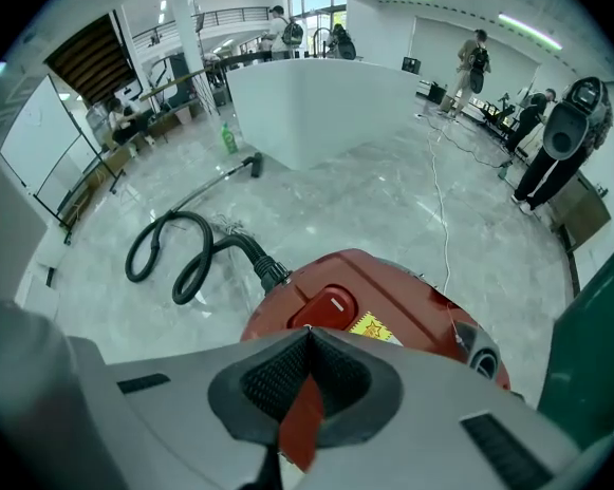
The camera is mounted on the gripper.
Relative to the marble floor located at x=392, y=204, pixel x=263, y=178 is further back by 14.1 cm.
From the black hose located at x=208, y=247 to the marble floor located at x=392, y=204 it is 87.8 cm.
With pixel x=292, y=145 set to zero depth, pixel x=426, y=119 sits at 84.4 cm.
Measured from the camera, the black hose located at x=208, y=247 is 56.1 cm away.
